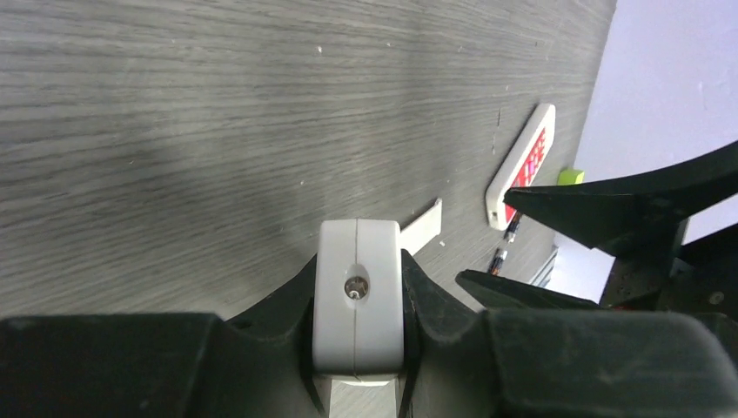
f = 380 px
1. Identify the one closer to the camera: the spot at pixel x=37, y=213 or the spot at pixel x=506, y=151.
The spot at pixel x=37, y=213.
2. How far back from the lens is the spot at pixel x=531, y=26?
31.1 cm.
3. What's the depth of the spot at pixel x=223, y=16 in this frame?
11.4 cm.
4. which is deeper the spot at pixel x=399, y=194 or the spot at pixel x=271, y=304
The spot at pixel x=399, y=194.
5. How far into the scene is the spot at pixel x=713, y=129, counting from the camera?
52.5 cm.
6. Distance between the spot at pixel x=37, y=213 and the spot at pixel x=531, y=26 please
34.5 cm.
